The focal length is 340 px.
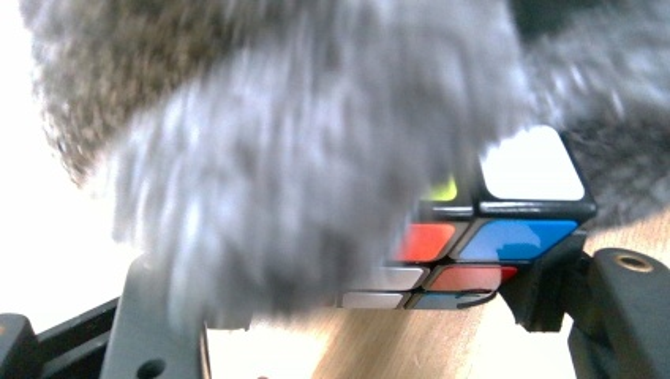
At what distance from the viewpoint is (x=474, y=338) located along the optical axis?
0.377 feet

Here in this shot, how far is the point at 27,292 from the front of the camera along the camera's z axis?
13.6 cm

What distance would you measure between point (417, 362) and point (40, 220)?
0.169 meters

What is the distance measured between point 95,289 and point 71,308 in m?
0.010

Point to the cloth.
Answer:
(302, 158)

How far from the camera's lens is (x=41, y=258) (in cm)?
14.2

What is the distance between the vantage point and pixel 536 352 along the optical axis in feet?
0.365

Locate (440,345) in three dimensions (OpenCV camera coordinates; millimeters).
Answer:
(35, 52, 115)

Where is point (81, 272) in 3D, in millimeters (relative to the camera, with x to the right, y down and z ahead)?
(-103, 34, 138)

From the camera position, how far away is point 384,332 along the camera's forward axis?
0.388 ft

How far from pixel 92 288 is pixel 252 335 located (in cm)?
6.9

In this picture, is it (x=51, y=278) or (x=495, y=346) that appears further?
(x=51, y=278)

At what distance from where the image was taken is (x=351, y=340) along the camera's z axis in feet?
0.387

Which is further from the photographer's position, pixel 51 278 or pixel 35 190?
pixel 35 190

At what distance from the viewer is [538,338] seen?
113 mm

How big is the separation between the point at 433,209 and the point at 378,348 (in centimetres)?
7.9

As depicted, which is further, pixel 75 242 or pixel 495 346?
pixel 75 242

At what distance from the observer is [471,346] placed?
11.4 centimetres
